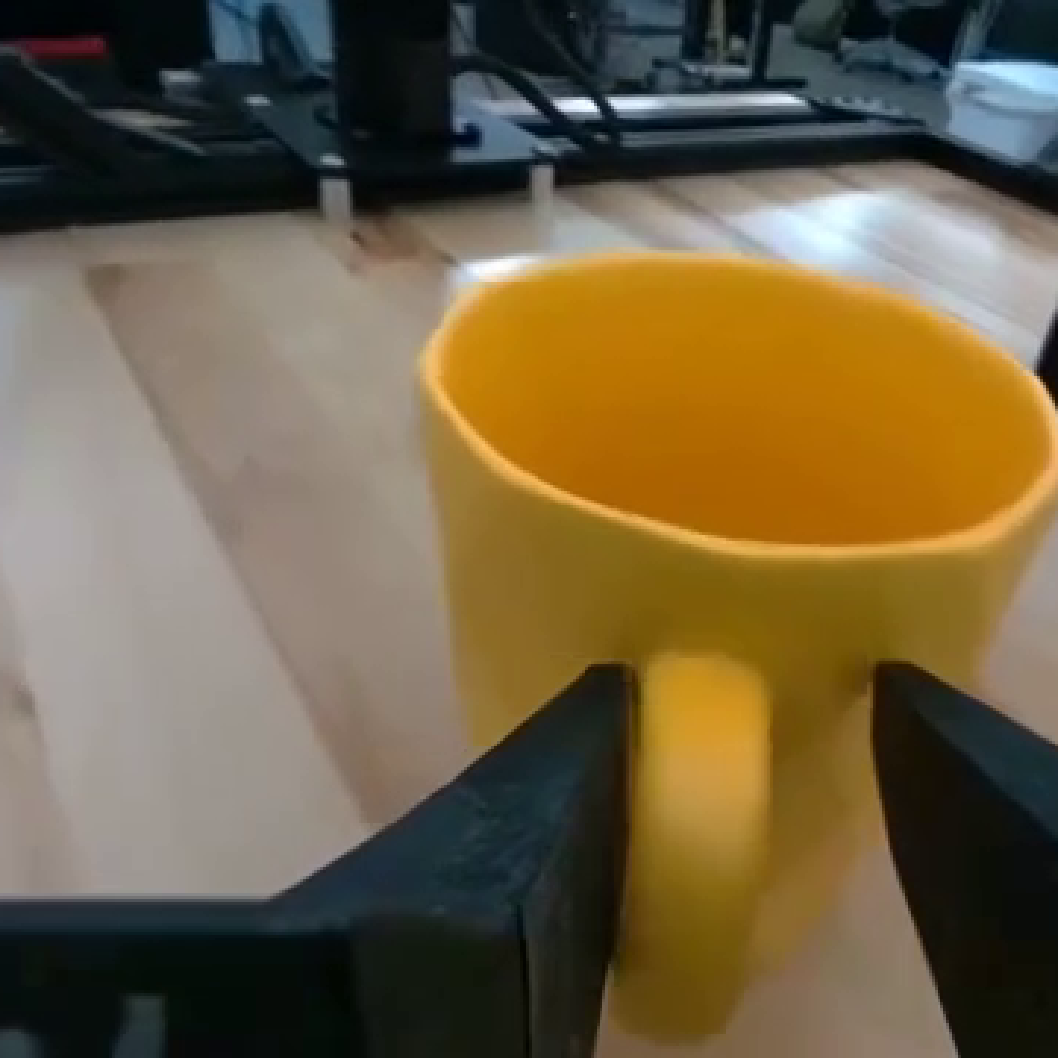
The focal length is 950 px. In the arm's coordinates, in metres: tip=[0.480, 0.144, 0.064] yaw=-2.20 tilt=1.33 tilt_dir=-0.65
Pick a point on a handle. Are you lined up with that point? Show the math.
Handle: at (700, 721)
Spot straight below the gripper: (763, 697)
Offset right in the image ≈ -0.008 m
Offset up in the image ≈ -0.011 m
Image right, in the arm's axes = (cos(yaw), sin(yaw)) = (cos(-2.20), sin(-2.20)) = (-0.589, -0.808)
Image up, in the arm's axes = (-sin(yaw), cos(yaw)) = (0.808, -0.589)
Move = offset right · image right + offset up · image up = -0.008 · (-0.589, -0.808) + (-0.011) · (0.808, -0.589) = (-0.004, 0.013) m
New position = tip + move = (0.480, 0.144) + (-0.004, 0.013) = (0.476, 0.157) m
Distance to move = √((-0.004)² + 0.013²) = 0.014 m
Lined up (within 0.02 m)? 0.014 < 0.02, so yes
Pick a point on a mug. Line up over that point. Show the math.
Mug: at (747, 459)
Spot straight below the gripper: (763, 697)
Offset right in the image ≈ 0.005 m
Offset up in the image ≈ 0.079 m
Image right, in the arm's axes = (cos(yaw), sin(yaw)) = (cos(-2.20), sin(-2.20)) = (-0.589, -0.808)
Image up, in the arm's axes = (-sin(yaw), cos(yaw)) = (0.808, -0.589)
Move = offset right · image right + offset up · image up = 0.005 · (-0.589, -0.808) + 0.079 · (0.808, -0.589) = (0.061, -0.051) m
New position = tip + move = (0.480, 0.144) + (0.061, -0.051) = (0.541, 0.093) m
Distance to move = √(0.061² + (-0.051)²) = 0.080 m
Lined up to begin with (within 0.02 m)? 0.080 ≥ 0.02, so no
